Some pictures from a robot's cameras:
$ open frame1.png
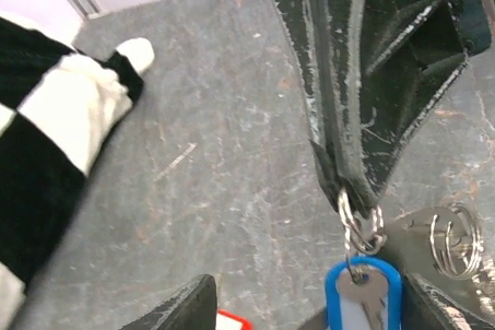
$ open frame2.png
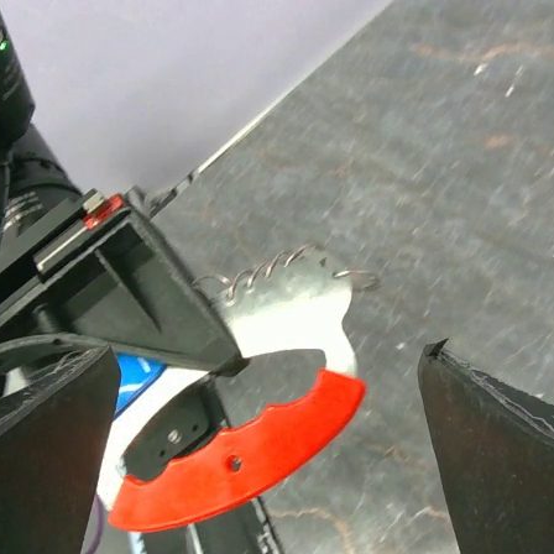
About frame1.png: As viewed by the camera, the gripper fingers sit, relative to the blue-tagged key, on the left.
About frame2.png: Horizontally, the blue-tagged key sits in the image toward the left.
